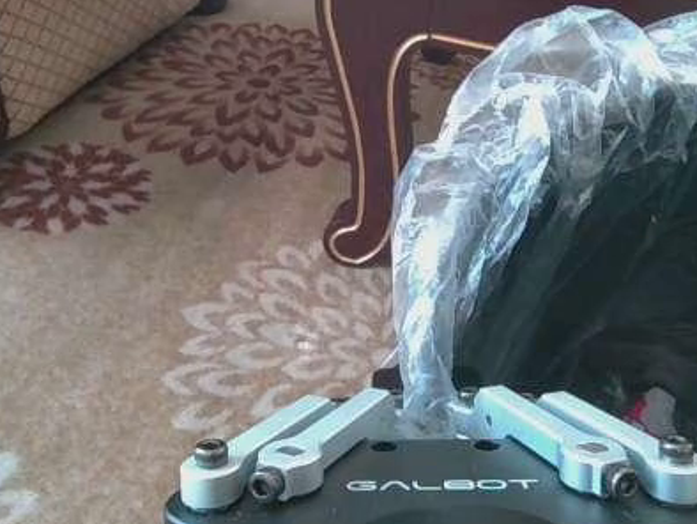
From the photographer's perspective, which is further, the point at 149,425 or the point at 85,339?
the point at 85,339

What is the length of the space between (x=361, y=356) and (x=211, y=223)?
28.9cm

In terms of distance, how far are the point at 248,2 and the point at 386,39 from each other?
0.947 metres

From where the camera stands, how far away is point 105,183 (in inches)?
37.94

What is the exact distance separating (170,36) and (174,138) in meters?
0.381

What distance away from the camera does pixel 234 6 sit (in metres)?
1.512

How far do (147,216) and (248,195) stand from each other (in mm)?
139

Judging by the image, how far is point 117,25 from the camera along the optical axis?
110.4cm

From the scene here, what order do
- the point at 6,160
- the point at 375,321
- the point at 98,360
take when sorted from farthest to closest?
the point at 6,160, the point at 375,321, the point at 98,360

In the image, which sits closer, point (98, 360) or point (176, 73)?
point (98, 360)

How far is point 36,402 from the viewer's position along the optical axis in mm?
684

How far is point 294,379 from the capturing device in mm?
732

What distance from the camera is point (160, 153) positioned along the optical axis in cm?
103.5

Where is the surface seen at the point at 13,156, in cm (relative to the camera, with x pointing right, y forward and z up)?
(-46.6, 98.5, 14.8)

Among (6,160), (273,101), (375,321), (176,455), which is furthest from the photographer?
(273,101)

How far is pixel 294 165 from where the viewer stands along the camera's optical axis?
1.046 metres

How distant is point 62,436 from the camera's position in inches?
25.97

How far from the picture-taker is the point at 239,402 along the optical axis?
0.705 meters

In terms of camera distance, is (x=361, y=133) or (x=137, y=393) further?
(x=361, y=133)

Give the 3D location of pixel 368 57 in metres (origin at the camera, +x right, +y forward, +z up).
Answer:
(0.021, 0.713, 0.212)

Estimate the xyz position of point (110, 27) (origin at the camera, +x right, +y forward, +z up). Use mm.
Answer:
(-372, 1088, 368)

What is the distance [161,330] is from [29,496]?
8.32 inches

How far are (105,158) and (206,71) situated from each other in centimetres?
32.7
